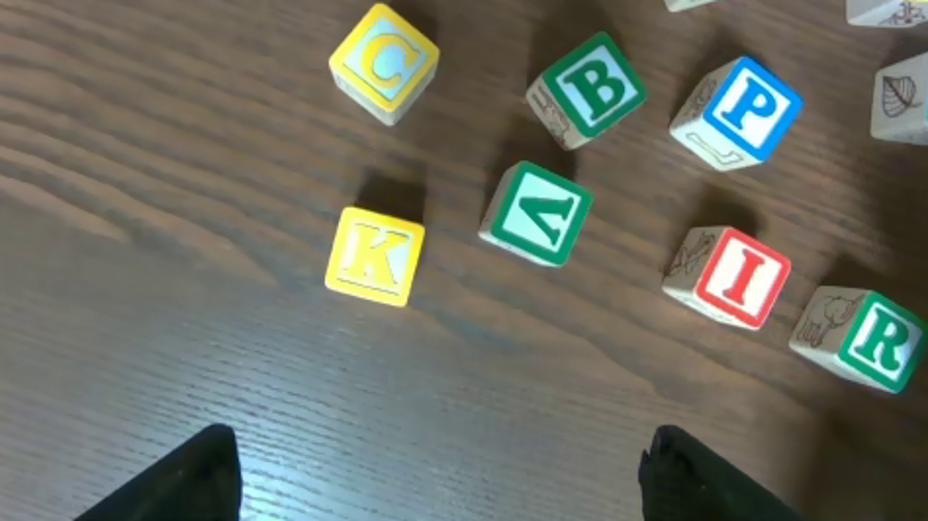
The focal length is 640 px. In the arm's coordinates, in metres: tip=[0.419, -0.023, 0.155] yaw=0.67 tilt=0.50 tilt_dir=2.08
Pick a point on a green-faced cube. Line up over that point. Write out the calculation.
Green-faced cube: at (539, 206)
Going straight down, the gripper lands at: (398, 337)
Gap right in the image ~ 0.049 m
Gap up in the image ~ 0.051 m
Image right, in the arm's axes = (cos(yaw), sin(yaw)) = (cos(0.67), sin(0.67)) = (0.784, 0.621)
Image up, in the arm's axes = (-sin(yaw), cos(yaw)) = (-0.621, 0.784)
Move = gap right * image right + gap up * image up = 0.049 * (0.784, 0.621) + 0.051 * (-0.621, 0.784) = (0.007, 0.070) m
Goal = tip + move = (0.419, -0.023) + (0.007, 0.070) = (0.426, 0.047) m
Distance to move = sqrt(0.007**2 + 0.070**2) = 0.070 m
Lined up already (within 0.02 m)? 0.070 >= 0.02, so no
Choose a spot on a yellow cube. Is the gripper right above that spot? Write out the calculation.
Yellow cube: at (378, 243)
Going straight down, the gripper lands at: (398, 337)
Gap right in the image ~ -0.008 m
Gap up in the image ~ 0.037 m
Image right, in the arm's axes = (cos(yaw), sin(yaw)) = (cos(0.67), sin(0.67)) = (0.784, 0.621)
Image up, in the arm's axes = (-sin(yaw), cos(yaw)) = (-0.621, 0.784)
Move = gap right * image right + gap up * image up = -0.008 * (0.784, 0.621) + 0.037 * (-0.621, 0.784) = (-0.029, 0.024) m
Goal = tip + move = (0.419, -0.023) + (-0.029, 0.024) = (0.390, 0.001) m
Distance to move = sqrt((-0.029)**2 + 0.024**2) = 0.038 m
Lined up (within 0.02 m)? 0.038 >= 0.02, so no
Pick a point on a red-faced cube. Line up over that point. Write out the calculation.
Red-faced cube: at (727, 277)
Going straight down, the gripper lands at: (398, 337)
Gap right in the image ~ 0.120 m
Gap up in the image ~ 0.026 m
Image right, in the arm's axes = (cos(yaw), sin(yaw)) = (cos(0.67), sin(0.67)) = (0.784, 0.621)
Image up, in the arm's axes = (-sin(yaw), cos(yaw)) = (-0.621, 0.784)
Move = gap right * image right + gap up * image up = 0.120 * (0.784, 0.621) + 0.026 * (-0.621, 0.784) = (0.078, 0.095) m
Goal = tip + move = (0.419, -0.023) + (0.078, 0.095) = (0.497, 0.072) m
Distance to move = sqrt(0.078**2 + 0.095**2) = 0.123 m
Lined up already (within 0.02 m)? 0.123 >= 0.02, so no
